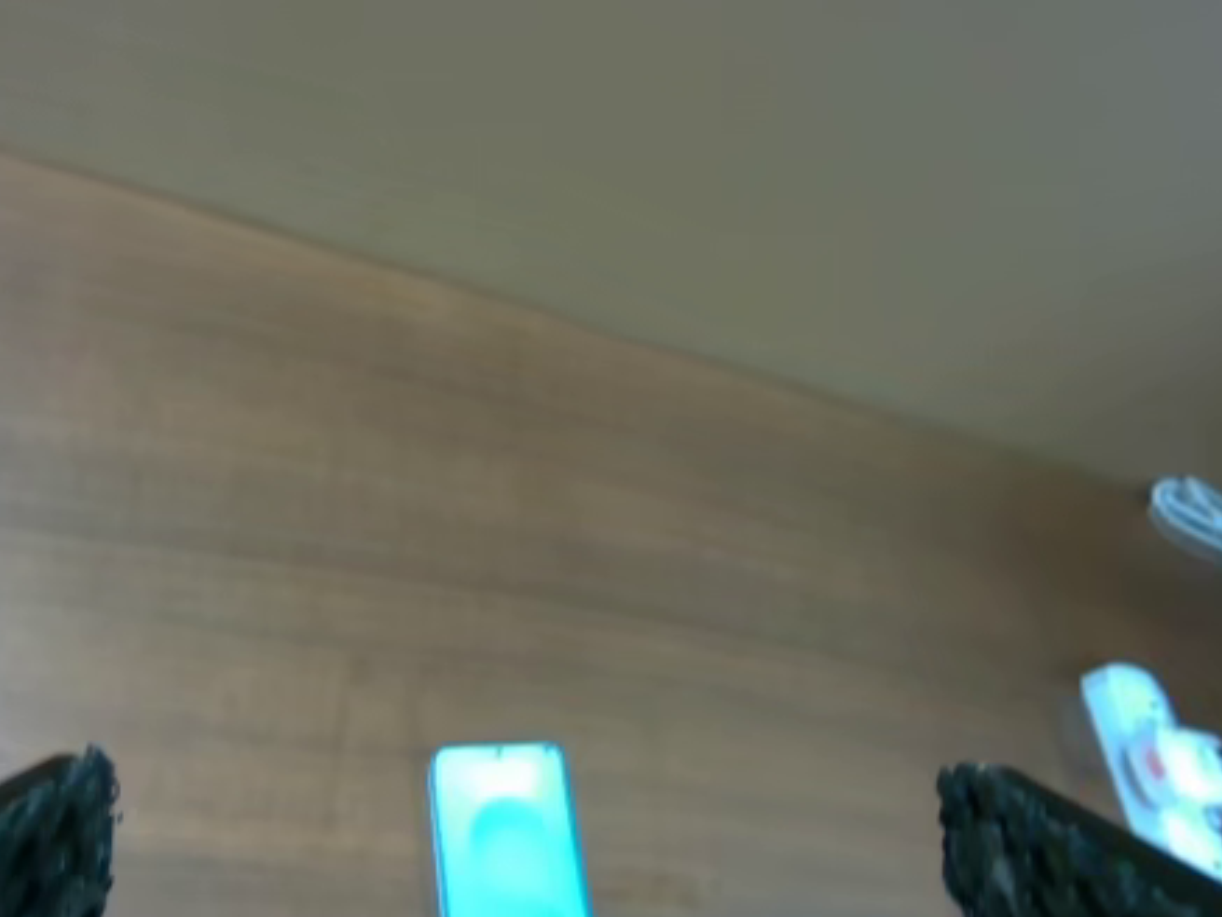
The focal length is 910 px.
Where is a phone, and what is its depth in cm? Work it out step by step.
Location: (515, 907)
Edges: (436, 873), (578, 861)
Apparent size = sqrt((578 - 436)^2 + (873 - 861)^2) = 143 px
Actual size ≈ 6.8 cm
Depth = focal length * actual size / apparent size = 910 * 6.8 / 143 = 43.3 cm
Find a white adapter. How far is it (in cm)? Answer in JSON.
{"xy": [1178, 781], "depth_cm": 56.7}
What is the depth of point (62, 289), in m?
0.504
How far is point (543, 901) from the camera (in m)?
0.412
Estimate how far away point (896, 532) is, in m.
0.668
